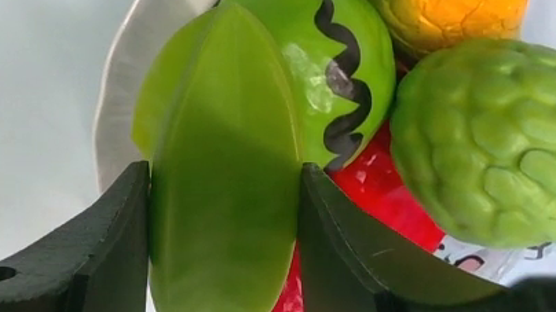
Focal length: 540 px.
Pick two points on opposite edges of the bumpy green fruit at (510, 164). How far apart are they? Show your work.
Physical size ≈ 6.9 cm
Opposite edges: (510, 40), (510, 249)
Size in pixels = 249 − 40 = 209 px
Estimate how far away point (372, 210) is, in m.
0.232
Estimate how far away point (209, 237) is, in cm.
13.7
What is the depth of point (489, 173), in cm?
16.2
